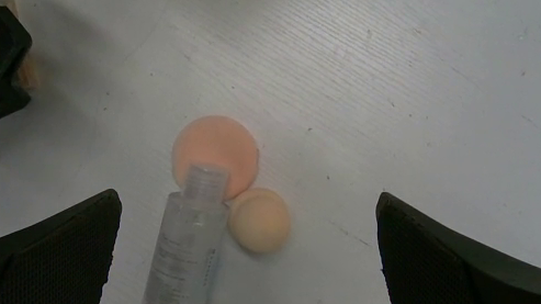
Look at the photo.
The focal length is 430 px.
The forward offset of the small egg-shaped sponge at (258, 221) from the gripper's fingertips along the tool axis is 1.9 inches.
